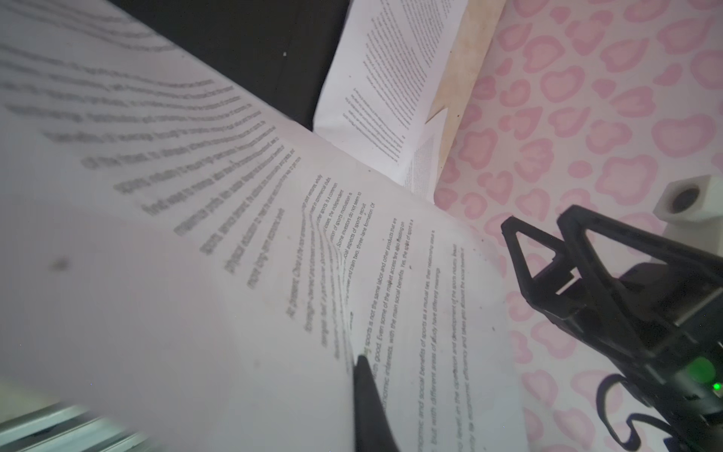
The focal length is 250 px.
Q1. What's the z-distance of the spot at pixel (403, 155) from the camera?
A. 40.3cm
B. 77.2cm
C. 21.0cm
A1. A

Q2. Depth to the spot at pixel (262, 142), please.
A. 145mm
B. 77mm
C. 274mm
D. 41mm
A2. A

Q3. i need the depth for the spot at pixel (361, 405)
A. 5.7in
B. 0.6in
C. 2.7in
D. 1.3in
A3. C

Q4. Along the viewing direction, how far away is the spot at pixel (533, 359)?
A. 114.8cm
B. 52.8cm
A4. B

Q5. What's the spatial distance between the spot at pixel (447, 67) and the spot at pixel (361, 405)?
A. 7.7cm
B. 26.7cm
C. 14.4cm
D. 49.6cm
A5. D

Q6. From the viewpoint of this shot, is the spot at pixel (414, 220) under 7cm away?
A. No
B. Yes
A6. A

